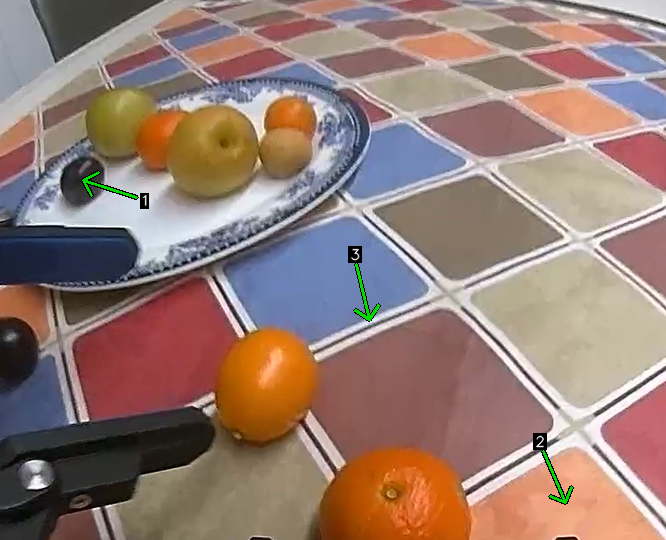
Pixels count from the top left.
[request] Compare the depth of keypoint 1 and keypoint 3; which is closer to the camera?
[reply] keypoint 3
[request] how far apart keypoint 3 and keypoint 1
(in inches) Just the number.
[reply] 7.9
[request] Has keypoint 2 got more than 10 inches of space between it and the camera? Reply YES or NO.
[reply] NO.
